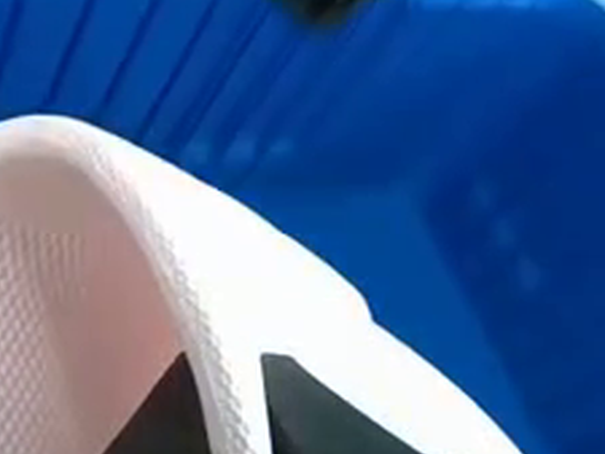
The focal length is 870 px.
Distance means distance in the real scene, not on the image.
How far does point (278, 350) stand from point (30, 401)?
0.06m

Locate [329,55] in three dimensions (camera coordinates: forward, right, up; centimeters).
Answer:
(51.0, 1.3, 9.8)

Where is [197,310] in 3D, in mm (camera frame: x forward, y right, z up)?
(89, -11, -9)

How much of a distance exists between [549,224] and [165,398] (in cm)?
55.8

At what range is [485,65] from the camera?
585 millimetres

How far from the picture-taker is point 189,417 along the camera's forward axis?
0.08 m

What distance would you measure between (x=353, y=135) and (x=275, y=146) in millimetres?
59

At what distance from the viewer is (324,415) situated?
8.7cm

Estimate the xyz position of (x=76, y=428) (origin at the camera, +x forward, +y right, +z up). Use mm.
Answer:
(141, -38, -33)

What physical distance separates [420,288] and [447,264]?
38 millimetres

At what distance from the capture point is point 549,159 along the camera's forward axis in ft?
2.02

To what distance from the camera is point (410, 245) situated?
0.66 m

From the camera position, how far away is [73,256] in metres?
0.14

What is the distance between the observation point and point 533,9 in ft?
1.83

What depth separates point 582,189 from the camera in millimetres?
599

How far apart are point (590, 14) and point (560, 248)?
0.15 m

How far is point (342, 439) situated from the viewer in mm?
82
